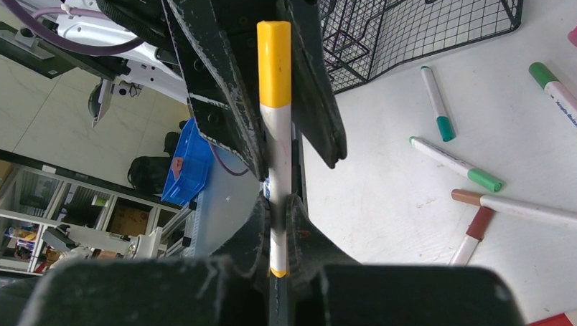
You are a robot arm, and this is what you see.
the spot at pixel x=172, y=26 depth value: 15.8 centimetres
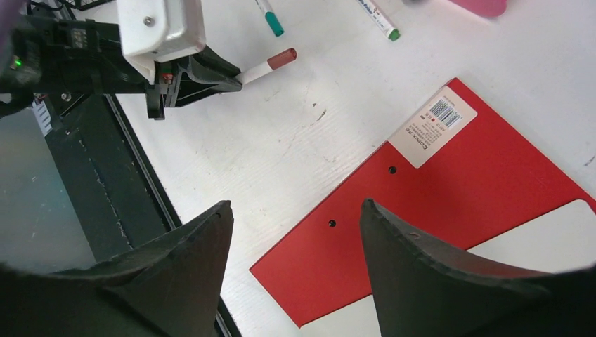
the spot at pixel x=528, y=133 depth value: 30.1 centimetres
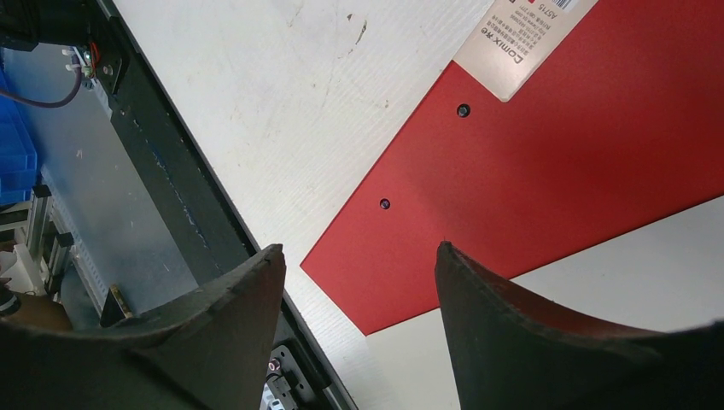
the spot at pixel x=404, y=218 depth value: 26.6 centimetres
